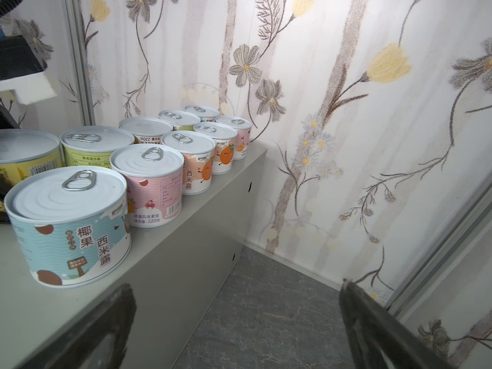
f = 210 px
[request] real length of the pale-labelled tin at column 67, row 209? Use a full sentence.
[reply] The actual length of the pale-labelled tin at column 67, row 209 is close to 95 millimeters.
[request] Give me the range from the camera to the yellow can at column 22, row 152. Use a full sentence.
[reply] Measured from the camera, the yellow can at column 22, row 152 is 193 millimeters away.
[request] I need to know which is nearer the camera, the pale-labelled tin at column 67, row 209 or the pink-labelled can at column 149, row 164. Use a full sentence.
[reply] In the comparison between the pale-labelled tin at column 67, row 209 and the pink-labelled can at column 149, row 164, the closer to the camera is the pale-labelled tin.
